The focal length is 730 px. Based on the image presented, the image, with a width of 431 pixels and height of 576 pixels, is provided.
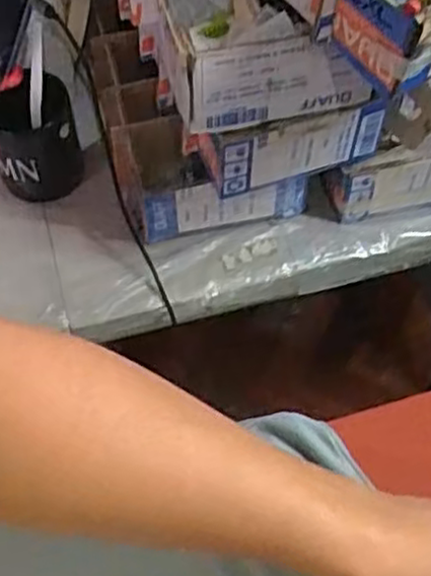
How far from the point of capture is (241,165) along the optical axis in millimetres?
594

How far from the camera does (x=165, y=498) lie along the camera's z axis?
0.316 meters

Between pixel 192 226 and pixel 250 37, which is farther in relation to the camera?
pixel 192 226

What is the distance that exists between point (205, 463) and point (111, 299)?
0.358 m

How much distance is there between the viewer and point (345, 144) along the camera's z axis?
62.2cm

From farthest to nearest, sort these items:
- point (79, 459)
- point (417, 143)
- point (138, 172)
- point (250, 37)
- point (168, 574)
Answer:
point (138, 172) > point (417, 143) > point (250, 37) > point (168, 574) > point (79, 459)

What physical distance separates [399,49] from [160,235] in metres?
0.318

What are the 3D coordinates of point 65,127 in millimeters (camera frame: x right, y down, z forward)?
(-135, -146, 673)

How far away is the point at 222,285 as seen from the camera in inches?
26.72

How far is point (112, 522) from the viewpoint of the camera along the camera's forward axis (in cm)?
32.0

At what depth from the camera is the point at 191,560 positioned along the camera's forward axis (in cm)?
41.3

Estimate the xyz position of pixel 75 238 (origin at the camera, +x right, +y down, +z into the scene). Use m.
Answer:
(-0.132, -0.047, 0.704)

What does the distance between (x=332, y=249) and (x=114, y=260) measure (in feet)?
0.676

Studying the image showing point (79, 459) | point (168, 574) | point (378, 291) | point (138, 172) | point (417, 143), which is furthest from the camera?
point (378, 291)

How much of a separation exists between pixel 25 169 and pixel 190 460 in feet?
1.412

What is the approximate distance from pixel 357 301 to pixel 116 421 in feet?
4.050

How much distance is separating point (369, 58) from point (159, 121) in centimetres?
27.0

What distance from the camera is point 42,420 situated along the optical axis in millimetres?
303

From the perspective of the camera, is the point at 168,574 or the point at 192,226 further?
the point at 192,226

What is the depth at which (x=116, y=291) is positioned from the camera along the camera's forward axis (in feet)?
2.189

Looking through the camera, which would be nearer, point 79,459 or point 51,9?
point 79,459

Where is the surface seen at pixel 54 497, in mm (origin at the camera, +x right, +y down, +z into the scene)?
(-68, 88, 314)

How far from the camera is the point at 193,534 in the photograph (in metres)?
0.323
